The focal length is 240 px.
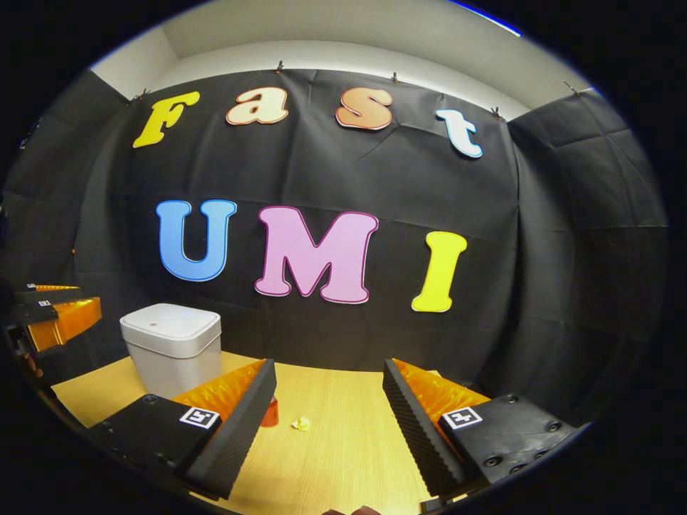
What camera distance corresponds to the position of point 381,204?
70.3 cm

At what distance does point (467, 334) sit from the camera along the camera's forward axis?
0.770 metres

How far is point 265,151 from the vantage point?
2.161 feet

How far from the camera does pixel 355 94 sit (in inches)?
27.51

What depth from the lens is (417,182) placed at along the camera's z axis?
0.714m

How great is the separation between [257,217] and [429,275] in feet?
1.951

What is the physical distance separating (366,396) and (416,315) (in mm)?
359

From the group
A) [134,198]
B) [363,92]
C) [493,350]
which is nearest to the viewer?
[134,198]

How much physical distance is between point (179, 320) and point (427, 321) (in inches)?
30.18

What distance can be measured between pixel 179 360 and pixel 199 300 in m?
0.415

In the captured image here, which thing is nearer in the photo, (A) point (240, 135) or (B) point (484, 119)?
(A) point (240, 135)

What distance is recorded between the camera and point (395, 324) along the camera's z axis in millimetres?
748

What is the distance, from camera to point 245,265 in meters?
0.684

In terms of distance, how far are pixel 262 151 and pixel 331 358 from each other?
2.846ft

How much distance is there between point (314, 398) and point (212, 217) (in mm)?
736

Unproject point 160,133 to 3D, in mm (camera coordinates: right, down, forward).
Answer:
(-712, -585, 559)

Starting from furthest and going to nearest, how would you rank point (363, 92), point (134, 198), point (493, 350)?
point (493, 350) → point (363, 92) → point (134, 198)

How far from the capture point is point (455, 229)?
0.726 metres

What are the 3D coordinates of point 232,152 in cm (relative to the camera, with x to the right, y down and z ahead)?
(-36.9, -41.6, 64.4)

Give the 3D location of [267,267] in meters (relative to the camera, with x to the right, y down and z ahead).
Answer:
(-0.237, 0.034, 0.685)

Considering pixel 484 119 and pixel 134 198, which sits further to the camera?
pixel 484 119

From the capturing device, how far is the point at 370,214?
70.0 cm
